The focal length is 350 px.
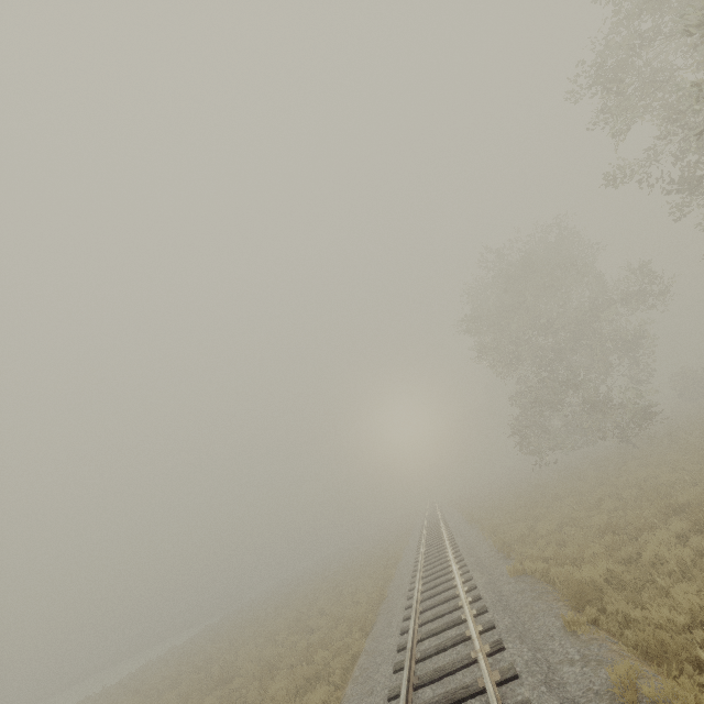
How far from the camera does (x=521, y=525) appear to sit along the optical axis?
17.4 meters

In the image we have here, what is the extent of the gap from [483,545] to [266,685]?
34.7 ft

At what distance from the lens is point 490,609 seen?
28.8ft

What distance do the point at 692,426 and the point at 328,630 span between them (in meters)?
23.5

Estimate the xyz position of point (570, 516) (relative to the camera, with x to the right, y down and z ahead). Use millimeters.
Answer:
(9668, 7282, 15586)

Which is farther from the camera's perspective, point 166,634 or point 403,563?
point 166,634

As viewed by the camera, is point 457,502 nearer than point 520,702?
No

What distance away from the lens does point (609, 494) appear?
15.9m

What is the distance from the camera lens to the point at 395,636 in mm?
9969

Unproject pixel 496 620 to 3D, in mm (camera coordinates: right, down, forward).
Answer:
(3310, 6154, 8055)

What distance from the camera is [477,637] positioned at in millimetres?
7492

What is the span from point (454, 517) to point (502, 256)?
22958mm

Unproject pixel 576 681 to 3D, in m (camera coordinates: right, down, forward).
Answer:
(3.40, 4.98, 5.32)

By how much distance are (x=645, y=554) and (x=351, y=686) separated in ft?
25.1

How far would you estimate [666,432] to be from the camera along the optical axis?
23281 mm

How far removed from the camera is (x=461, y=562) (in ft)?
47.6

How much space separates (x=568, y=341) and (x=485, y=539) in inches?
601

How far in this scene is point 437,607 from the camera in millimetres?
10648

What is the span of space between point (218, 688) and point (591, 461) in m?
25.6

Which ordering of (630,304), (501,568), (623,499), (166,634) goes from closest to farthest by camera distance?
(501,568), (623,499), (630,304), (166,634)

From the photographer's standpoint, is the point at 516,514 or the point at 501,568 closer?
the point at 501,568

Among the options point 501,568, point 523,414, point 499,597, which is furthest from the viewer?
point 523,414

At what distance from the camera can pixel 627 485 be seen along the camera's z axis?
625 inches
